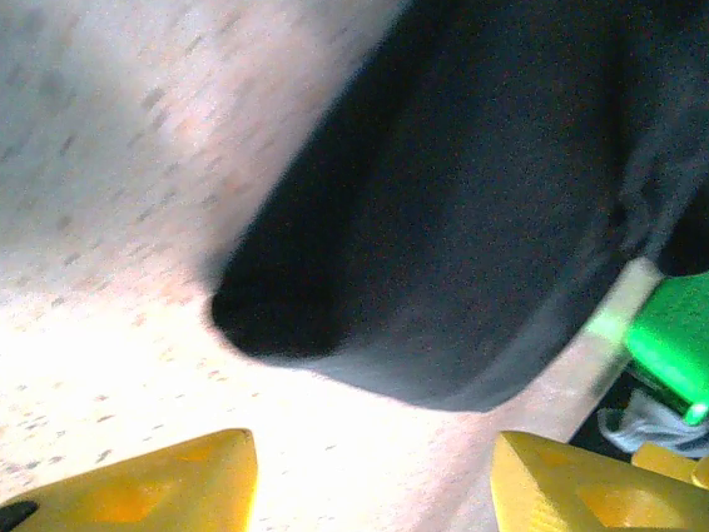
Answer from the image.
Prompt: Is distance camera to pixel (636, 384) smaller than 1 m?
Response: Yes.

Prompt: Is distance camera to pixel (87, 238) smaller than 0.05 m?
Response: No.

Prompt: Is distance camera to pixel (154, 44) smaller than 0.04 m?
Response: No.

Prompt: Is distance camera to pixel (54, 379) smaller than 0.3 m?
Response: Yes.

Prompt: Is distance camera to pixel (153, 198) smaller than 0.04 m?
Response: No.

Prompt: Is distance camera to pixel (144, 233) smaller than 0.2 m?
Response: Yes.

